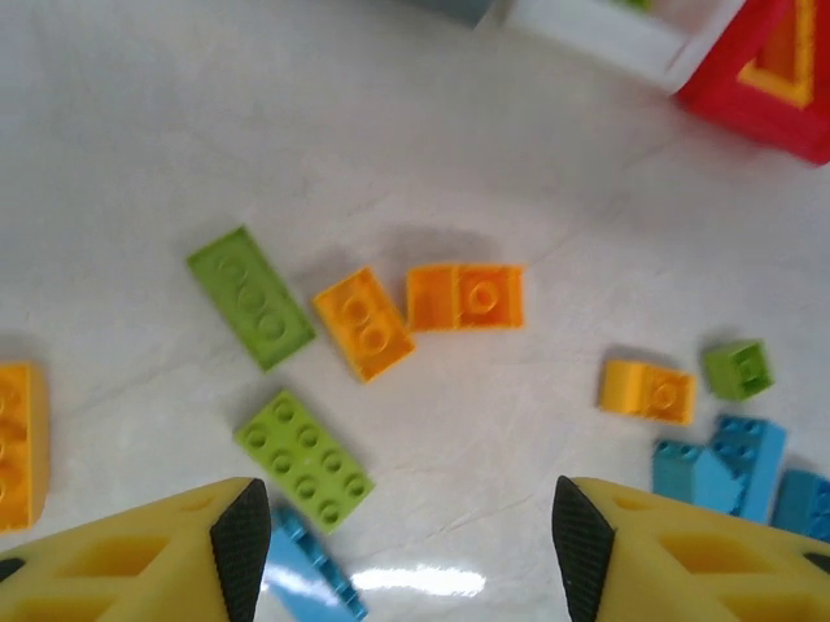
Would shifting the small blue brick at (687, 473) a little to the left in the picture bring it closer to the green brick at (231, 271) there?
yes
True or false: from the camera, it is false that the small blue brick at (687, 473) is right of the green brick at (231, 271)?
false
